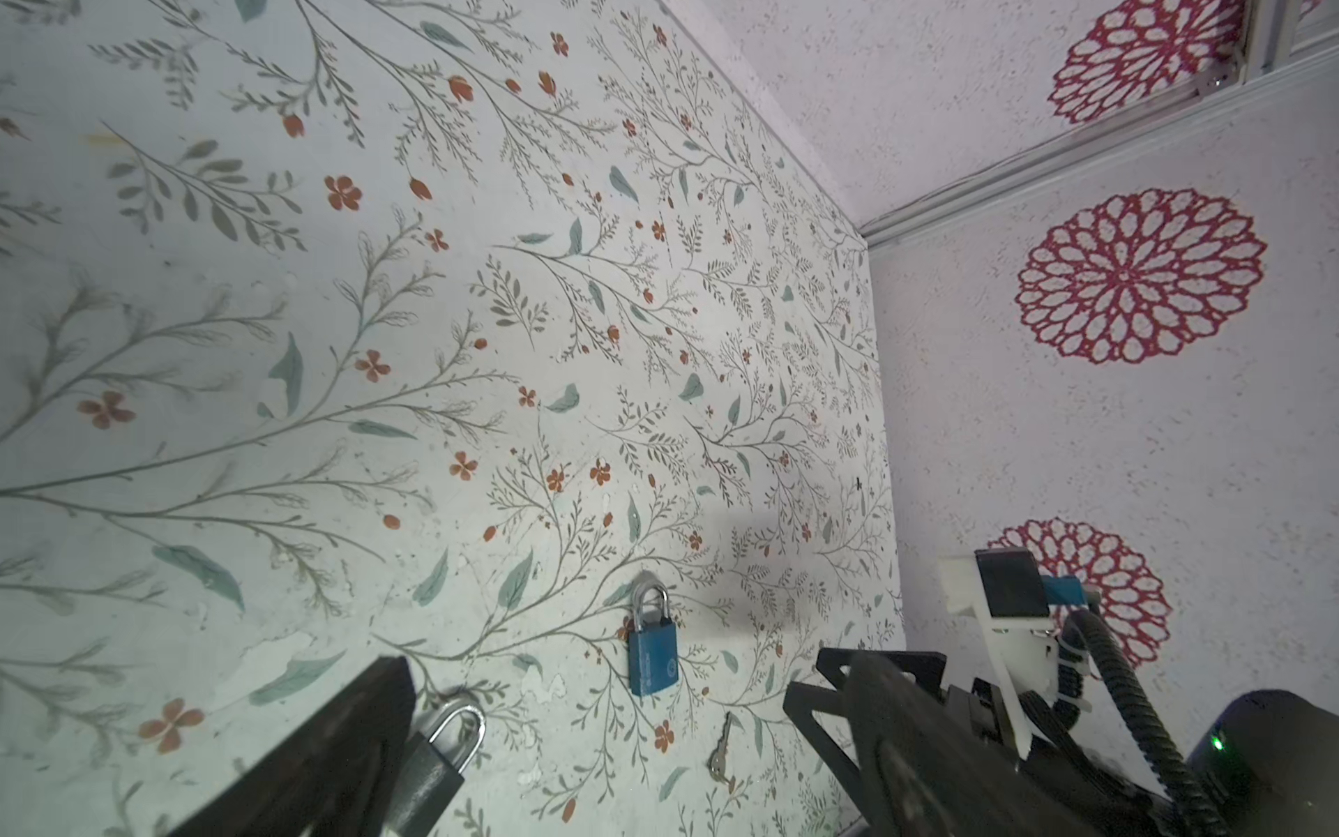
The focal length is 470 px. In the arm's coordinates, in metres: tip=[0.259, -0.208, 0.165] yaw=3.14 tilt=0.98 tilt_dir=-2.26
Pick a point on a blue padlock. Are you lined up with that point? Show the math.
Blue padlock: pixel (653, 640)
Going straight down, the gripper lands at: (375, 604)
Error right in the picture ≈ 0.162 m
Error up in the picture ≈ -0.035 m
Picture right, in the arm's axes = (cos(yaw), sin(yaw)) = (cos(3.14), sin(3.14)) = (-1.000, 0.002)
Picture up, in the arm's axes = (-sin(yaw), cos(yaw)) = (-0.002, -1.000)
Move = error right * picture right + error up * picture up = 0.162 * (-1.000, 0.002) + (-0.035) * (-0.002, -1.000) = (-0.162, 0.035) m
Goal = tip + move = (0.259, -0.208) + (-0.162, 0.035) = (0.097, -0.173) m
Distance to move = sqrt((-0.162)^2 + 0.035^2) = 0.166 m
Lined up (within 0.02 m)? 0.166 >= 0.02, so no
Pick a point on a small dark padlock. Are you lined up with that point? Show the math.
Small dark padlock: pixel (429, 780)
Going straight down, the gripper lands at: (375, 604)
Error right in the picture ≈ 0.025 m
Error up in the picture ≈ -0.068 m
Picture right, in the arm's axes = (cos(yaw), sin(yaw)) = (cos(3.14), sin(3.14)) = (-1.000, 0.002)
Picture up, in the arm's axes = (-sin(yaw), cos(yaw)) = (-0.002, -1.000)
Move = error right * picture right + error up * picture up = 0.025 * (-1.000, 0.002) + (-0.068) * (-0.002, -1.000) = (-0.025, 0.068) m
Goal = tip + move = (0.259, -0.208) + (-0.025, 0.068) = (0.234, -0.140) m
Distance to move = sqrt((-0.025)^2 + 0.068^2) = 0.072 m
Lined up (within 0.02 m)? 0.072 >= 0.02, so no
